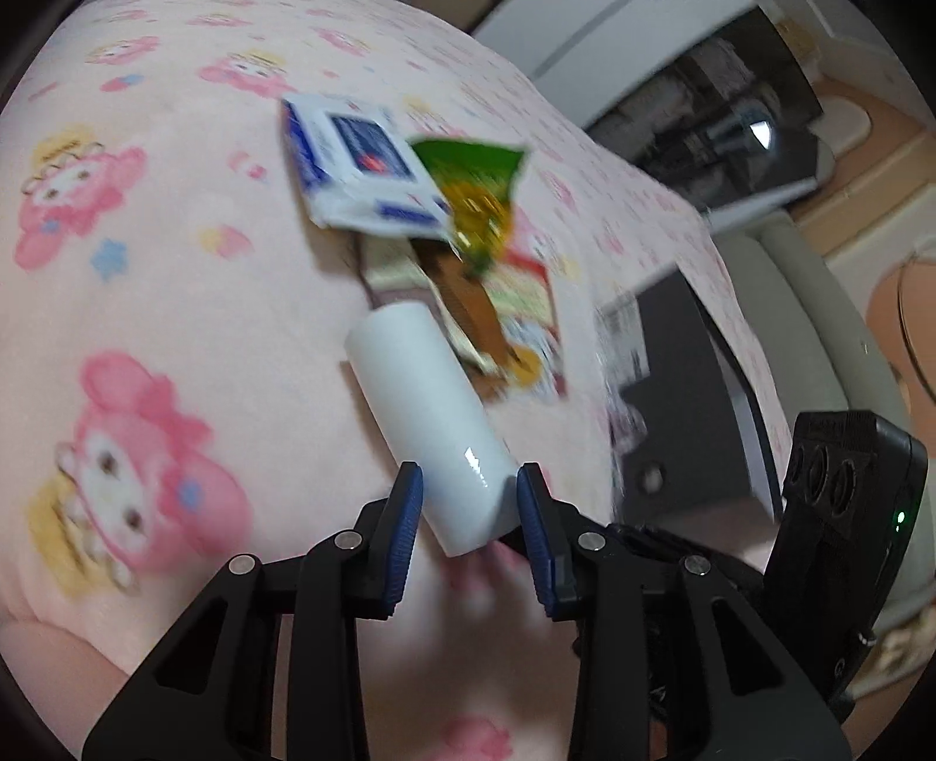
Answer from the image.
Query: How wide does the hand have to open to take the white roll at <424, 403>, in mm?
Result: 41 mm.
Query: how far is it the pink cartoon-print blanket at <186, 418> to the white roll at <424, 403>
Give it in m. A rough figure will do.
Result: 0.09 m.
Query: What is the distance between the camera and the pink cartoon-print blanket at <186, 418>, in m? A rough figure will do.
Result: 0.10 m.
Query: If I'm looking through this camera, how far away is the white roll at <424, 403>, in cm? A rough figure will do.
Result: 13 cm.
